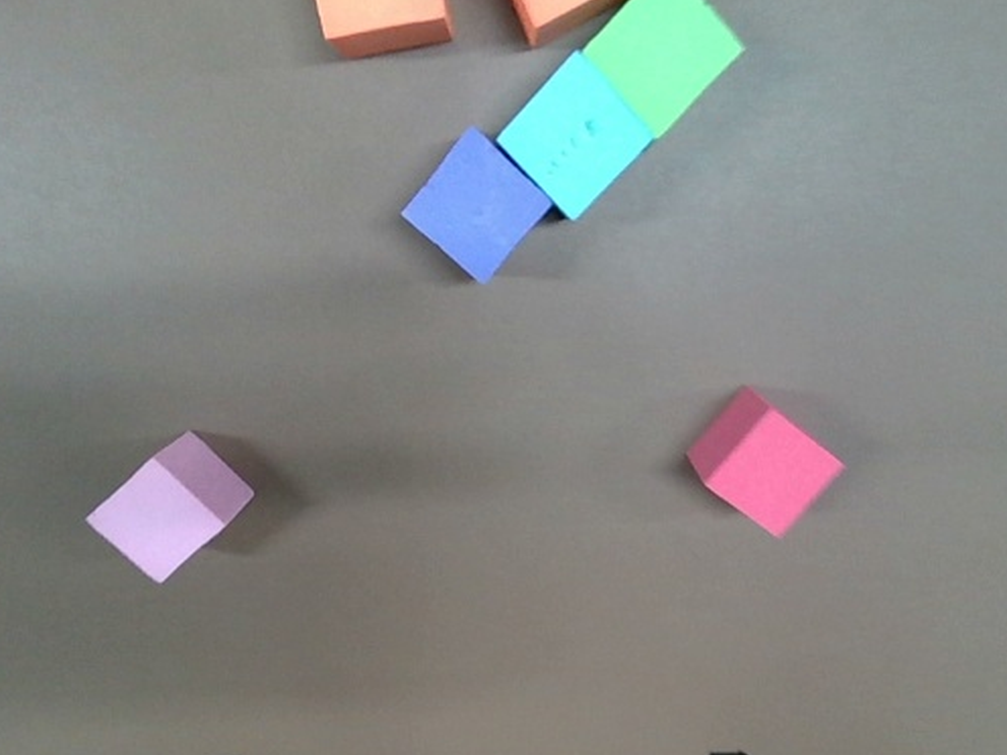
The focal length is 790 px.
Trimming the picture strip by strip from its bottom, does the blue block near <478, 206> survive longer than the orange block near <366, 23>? no
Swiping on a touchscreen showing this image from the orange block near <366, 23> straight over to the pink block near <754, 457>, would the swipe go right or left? right
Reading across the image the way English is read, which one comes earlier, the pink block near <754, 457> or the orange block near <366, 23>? the orange block
